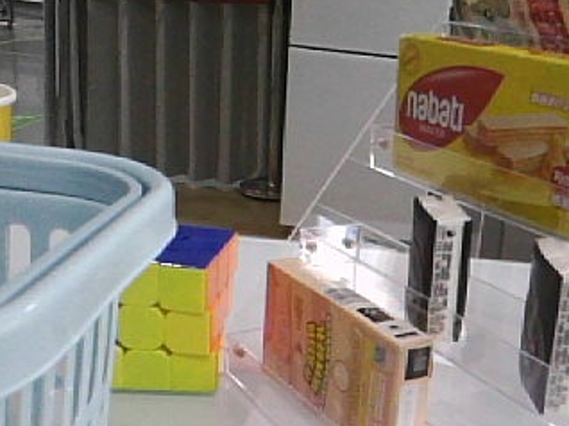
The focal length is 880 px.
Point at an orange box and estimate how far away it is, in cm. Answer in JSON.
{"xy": [552, 140], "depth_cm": 47.9}
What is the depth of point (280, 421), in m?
0.558
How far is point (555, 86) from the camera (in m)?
0.471
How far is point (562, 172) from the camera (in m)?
0.477
